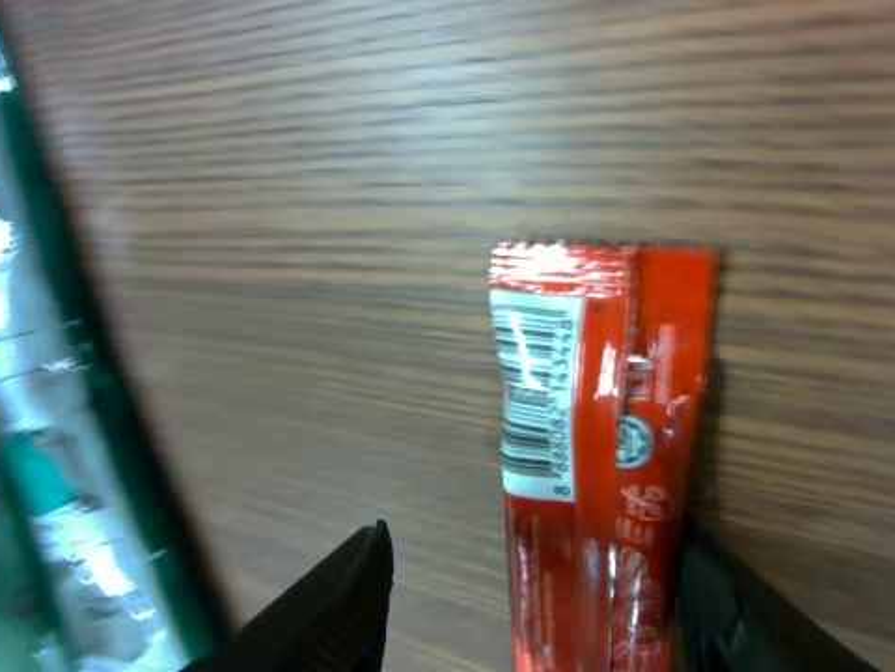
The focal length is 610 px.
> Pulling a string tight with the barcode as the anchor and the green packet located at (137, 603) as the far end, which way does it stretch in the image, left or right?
left
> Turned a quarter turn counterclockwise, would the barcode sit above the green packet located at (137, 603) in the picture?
yes
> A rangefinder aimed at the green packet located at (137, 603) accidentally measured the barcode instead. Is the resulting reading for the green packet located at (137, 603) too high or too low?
too low
